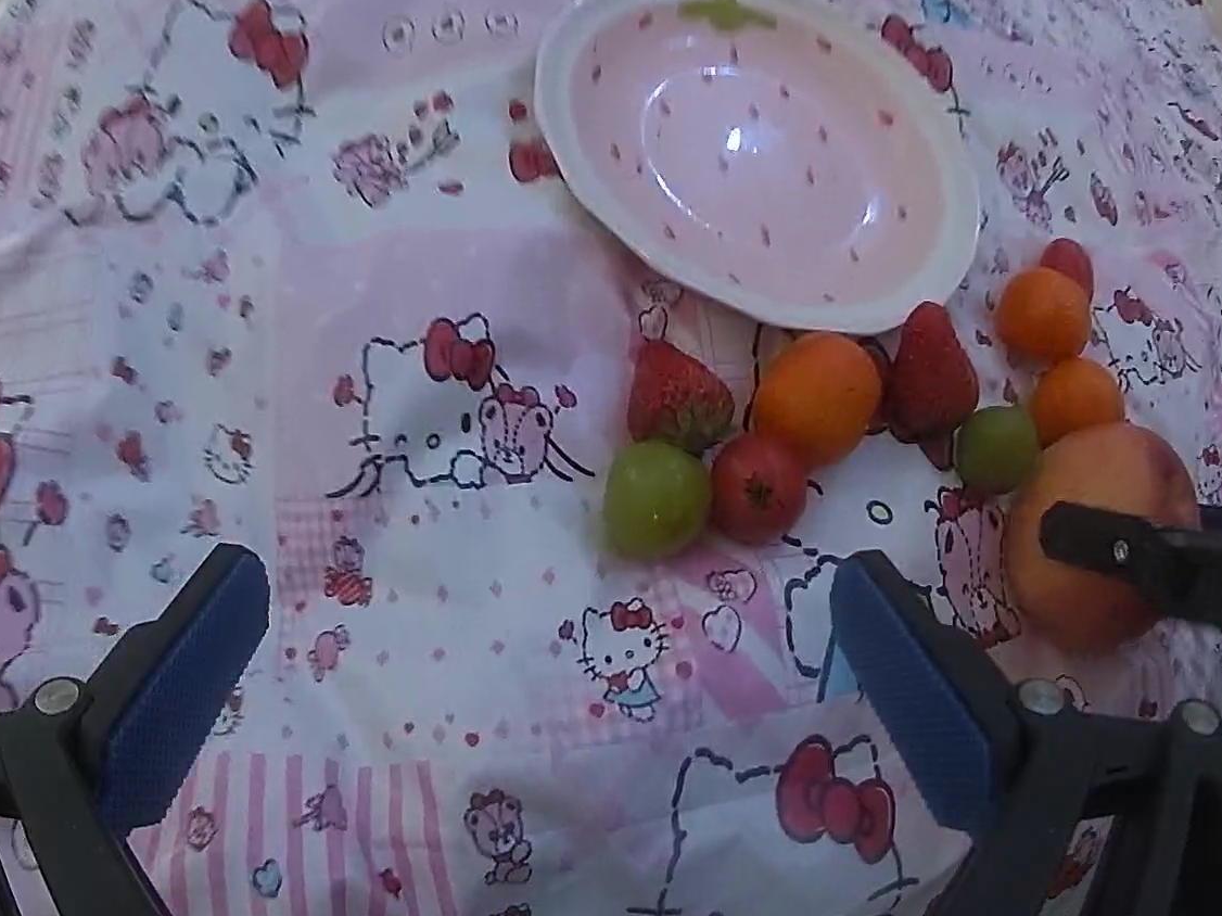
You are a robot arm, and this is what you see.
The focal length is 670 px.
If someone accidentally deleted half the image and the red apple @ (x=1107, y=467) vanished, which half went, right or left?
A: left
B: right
B
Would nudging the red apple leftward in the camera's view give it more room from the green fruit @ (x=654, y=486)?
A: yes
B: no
B
